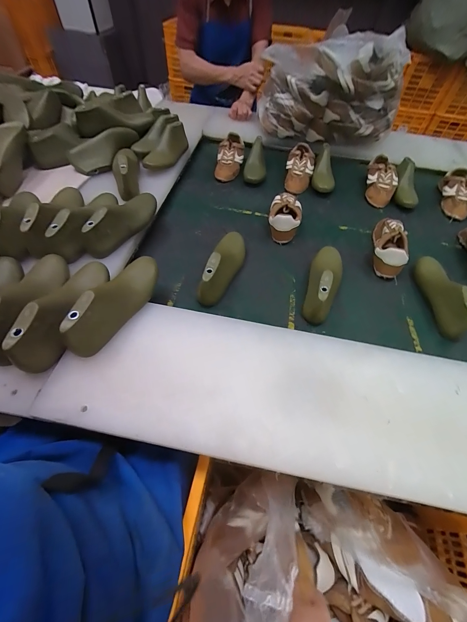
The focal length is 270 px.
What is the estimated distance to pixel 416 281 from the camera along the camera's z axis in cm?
65.7

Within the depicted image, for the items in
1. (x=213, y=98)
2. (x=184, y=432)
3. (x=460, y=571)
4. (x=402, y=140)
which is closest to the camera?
(x=184, y=432)

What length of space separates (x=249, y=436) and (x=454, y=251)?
0.808 metres

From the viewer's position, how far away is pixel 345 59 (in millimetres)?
802

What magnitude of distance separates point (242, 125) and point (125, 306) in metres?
1.010

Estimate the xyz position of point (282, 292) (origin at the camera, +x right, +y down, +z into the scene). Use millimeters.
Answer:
(118, -45, 641)

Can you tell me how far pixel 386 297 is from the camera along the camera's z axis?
2.146 ft

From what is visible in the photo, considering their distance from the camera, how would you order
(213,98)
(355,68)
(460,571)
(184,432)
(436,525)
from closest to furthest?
(184,432) < (460,571) < (436,525) < (355,68) < (213,98)

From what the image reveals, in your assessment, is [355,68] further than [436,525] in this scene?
Yes

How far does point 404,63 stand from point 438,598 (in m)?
1.304

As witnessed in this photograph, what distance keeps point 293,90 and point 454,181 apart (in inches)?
24.56

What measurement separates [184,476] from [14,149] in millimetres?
947

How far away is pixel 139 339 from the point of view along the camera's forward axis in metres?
0.477

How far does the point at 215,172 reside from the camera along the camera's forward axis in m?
0.897

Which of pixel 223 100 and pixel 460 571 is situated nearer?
pixel 460 571

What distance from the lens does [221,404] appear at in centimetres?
43.5

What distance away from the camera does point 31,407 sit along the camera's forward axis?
0.412m

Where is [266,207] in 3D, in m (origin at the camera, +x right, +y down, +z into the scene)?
(0.107, -0.337, 0.861)

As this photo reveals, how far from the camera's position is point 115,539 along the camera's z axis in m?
0.317

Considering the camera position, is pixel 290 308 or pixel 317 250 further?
pixel 317 250

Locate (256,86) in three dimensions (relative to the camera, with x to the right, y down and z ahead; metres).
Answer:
(0.101, -0.968, 1.144)

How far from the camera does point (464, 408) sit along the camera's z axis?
0.454m

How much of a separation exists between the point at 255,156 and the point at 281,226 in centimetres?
36.5
